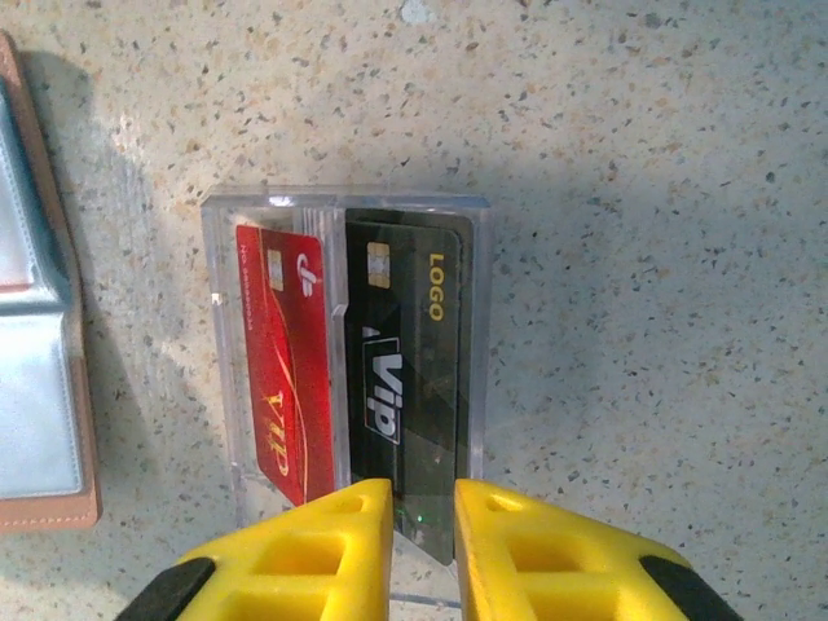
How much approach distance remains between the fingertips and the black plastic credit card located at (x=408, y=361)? 40 mm
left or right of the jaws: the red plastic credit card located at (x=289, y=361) Left
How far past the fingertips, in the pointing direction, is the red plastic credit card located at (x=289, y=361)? 54 mm
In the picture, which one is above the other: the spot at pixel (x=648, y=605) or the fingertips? The fingertips
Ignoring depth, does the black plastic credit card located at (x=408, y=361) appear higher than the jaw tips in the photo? Yes
